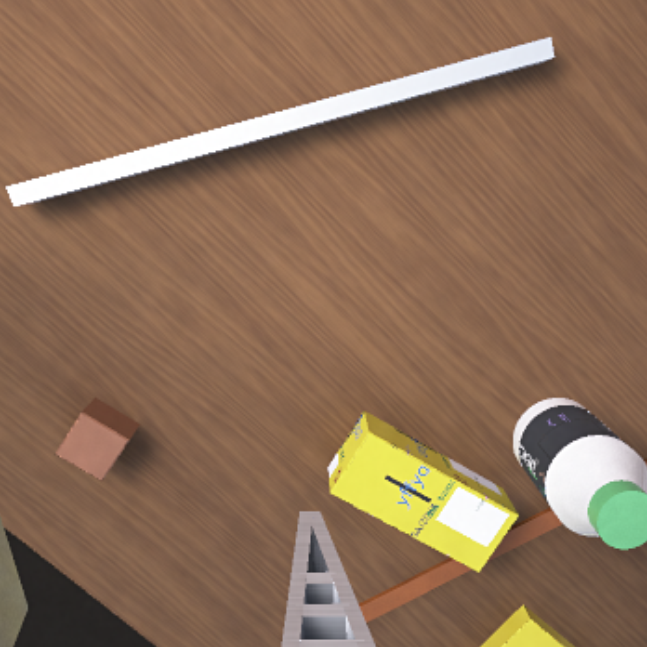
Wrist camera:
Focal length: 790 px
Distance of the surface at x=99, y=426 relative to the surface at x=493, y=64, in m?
Roughly 0.282 metres.
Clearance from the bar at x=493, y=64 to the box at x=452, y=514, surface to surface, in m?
Roughly 0.162 metres.
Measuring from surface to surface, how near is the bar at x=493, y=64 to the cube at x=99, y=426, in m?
Roughly 0.111 metres.
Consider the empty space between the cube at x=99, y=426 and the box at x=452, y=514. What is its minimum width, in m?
Roughly 0.114 metres.
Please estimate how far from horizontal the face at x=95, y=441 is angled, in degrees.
Roughly 0°.
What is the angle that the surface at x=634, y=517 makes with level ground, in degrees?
Roughly 0°.
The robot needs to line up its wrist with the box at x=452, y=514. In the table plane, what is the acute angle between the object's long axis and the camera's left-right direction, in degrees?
Roughly 31°.
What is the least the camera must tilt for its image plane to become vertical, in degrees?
Roughly 79°.
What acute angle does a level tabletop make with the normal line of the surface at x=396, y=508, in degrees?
Roughly 90°.
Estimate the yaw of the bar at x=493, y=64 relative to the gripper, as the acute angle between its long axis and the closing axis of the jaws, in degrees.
Roughly 14°.
